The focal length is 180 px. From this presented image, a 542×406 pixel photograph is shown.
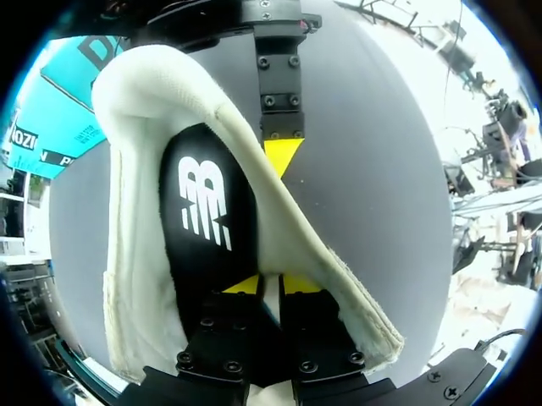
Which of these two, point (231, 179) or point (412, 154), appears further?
point (412, 154)

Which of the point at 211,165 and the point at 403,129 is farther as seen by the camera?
the point at 403,129

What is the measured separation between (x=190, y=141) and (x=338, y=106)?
5.61 inches

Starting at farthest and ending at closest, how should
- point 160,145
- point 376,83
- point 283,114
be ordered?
point 376,83
point 160,145
point 283,114

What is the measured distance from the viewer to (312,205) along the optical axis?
0.460 feet

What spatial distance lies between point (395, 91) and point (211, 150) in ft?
0.797

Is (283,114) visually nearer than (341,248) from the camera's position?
Yes

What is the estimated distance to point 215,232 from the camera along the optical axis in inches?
3.93

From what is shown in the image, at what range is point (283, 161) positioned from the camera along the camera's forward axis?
0.306ft

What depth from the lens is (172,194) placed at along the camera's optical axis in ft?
0.324

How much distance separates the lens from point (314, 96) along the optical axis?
0.498 ft

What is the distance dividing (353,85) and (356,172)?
0.370 ft

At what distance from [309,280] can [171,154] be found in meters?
0.114

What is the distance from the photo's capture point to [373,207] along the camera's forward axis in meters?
0.141

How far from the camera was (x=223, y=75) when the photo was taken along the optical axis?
15.4cm

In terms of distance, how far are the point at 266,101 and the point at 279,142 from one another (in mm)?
21

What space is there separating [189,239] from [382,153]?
0.181 meters

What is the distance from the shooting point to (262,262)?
0.111m

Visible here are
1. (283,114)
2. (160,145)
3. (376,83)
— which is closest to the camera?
(283,114)

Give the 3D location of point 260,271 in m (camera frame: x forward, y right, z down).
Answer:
(0.112, -0.007, 0.042)

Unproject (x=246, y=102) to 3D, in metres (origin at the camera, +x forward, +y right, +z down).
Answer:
(0.150, -0.025, -0.100)

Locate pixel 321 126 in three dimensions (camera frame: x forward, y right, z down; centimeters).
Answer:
(14.8, 4.5, -7.4)

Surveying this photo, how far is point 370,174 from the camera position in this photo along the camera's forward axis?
5.66 inches
